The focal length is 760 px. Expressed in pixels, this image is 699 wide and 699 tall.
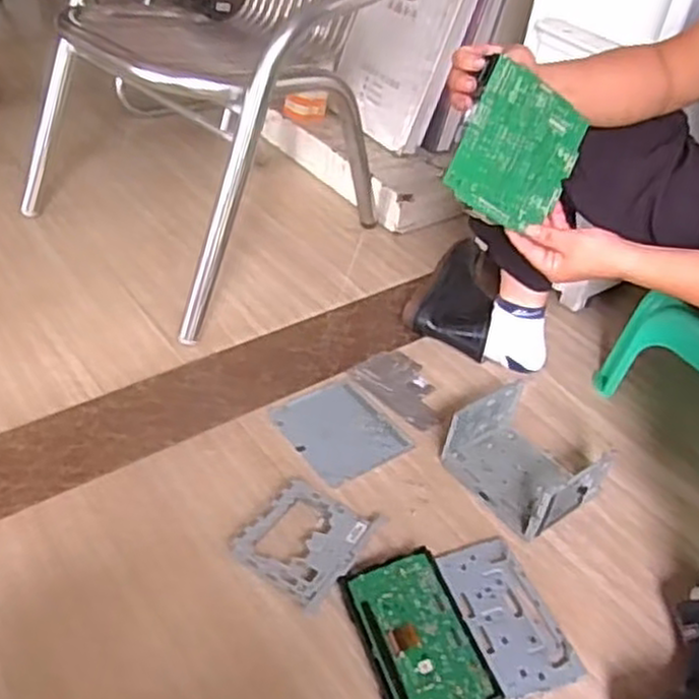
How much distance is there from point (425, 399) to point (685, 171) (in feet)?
1.588

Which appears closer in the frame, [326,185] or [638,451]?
[638,451]

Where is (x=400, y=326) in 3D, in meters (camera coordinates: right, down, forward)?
(0.088, -0.039, 1.300)

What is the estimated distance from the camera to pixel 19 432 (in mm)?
1080

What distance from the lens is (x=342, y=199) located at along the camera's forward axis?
171.2 centimetres

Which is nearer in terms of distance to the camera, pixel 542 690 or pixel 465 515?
pixel 542 690

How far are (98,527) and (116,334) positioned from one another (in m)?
0.386

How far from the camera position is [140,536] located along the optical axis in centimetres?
94.9

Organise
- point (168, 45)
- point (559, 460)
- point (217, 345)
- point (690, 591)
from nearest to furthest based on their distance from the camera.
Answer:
1. point (690, 591)
2. point (559, 460)
3. point (217, 345)
4. point (168, 45)

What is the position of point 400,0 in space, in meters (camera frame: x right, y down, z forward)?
(0.108, -0.738, 1.599)

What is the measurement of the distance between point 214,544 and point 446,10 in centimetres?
113.3

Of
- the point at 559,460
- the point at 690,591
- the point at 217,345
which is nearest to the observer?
the point at 690,591

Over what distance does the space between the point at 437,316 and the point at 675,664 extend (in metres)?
0.623

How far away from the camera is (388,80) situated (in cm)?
164.1

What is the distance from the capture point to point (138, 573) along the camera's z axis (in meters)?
0.911

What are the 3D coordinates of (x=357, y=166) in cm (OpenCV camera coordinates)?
(1.4, -34.4, 142.0)

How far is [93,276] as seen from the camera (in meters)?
1.372

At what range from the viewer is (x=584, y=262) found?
2.845ft

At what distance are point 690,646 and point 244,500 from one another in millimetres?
562

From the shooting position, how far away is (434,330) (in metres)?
1.284

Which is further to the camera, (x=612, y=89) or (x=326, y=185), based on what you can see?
(x=326, y=185)

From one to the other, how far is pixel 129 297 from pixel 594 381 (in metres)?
0.808

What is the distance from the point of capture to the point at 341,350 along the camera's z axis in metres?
1.260
